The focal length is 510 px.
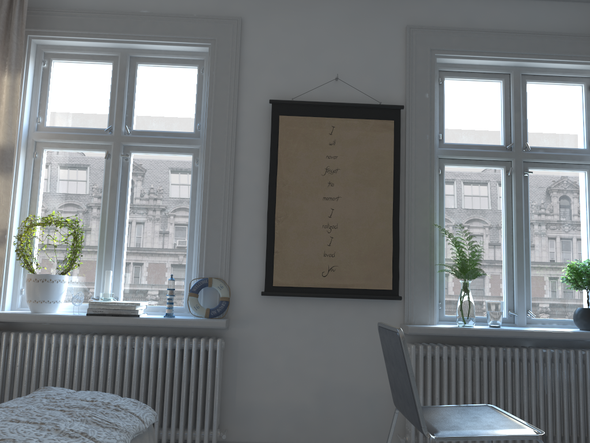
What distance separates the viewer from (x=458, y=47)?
3084 mm

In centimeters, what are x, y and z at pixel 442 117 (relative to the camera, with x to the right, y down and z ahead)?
(91, -70, 315)

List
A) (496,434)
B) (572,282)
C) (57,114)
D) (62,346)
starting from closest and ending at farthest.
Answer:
(496,434) < (62,346) < (572,282) < (57,114)

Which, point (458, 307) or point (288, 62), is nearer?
point (458, 307)

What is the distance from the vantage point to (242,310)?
2.88 m

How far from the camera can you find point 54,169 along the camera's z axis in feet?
10.1

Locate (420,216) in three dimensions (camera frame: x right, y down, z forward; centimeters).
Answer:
(73, -9, 295)

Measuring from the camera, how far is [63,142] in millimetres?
3046

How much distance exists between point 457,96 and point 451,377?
5.57 ft

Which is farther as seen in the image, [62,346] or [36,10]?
[36,10]

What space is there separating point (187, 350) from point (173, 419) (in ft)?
1.16

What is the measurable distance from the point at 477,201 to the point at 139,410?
2383 mm

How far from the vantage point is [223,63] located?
303 cm

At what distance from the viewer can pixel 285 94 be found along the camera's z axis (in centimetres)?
304

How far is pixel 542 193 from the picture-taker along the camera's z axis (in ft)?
10.3

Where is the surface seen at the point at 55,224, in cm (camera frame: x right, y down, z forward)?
(-134, -4, 286)

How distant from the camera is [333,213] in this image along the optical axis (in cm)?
292

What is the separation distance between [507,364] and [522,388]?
0.53 feet

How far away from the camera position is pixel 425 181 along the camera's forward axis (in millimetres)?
2979

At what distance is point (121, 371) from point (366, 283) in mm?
1406

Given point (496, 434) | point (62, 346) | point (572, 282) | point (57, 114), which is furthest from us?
point (57, 114)

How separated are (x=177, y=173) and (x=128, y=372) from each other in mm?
1172
